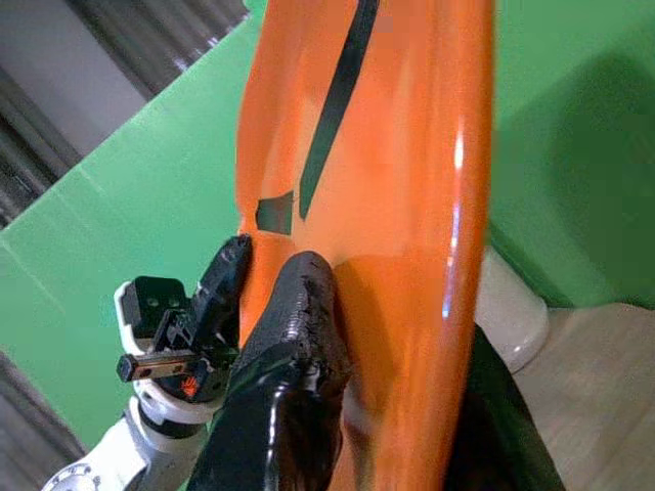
what depth is point (378,303) at
Report lengths in cm.

7.4 centimeters

Tell me the distance between point (182,350) and point (192,100). Report lengths in cm.

35.0 centimeters

Would you say point (121,467) is behind point (192,100), depth-wise, from the camera's view?

no

is point (95,184) further away than 24 centimeters from cam

yes

